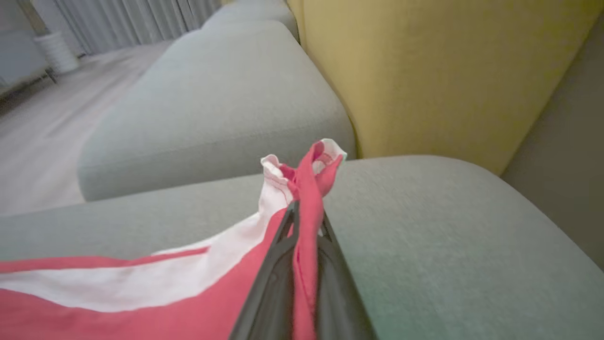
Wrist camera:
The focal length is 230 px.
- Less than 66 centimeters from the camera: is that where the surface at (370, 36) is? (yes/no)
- Yes
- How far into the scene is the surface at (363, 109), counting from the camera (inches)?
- About 17.6 inches
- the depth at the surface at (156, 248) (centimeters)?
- About 21.7 centimeters
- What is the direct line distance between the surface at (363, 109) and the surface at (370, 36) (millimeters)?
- About 121 millimeters
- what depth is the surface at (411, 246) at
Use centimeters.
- About 19.3 centimeters
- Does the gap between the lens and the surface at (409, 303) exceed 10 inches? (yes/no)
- No
